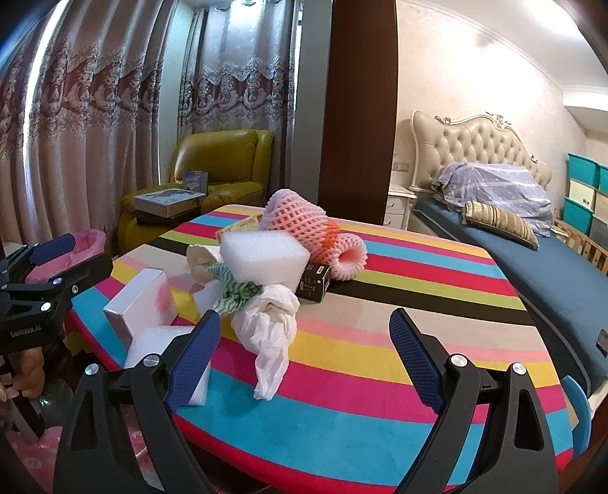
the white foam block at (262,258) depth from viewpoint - 21.5 centimetres
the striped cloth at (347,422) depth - 16.1 centimetres
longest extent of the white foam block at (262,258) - 9.0 centimetres
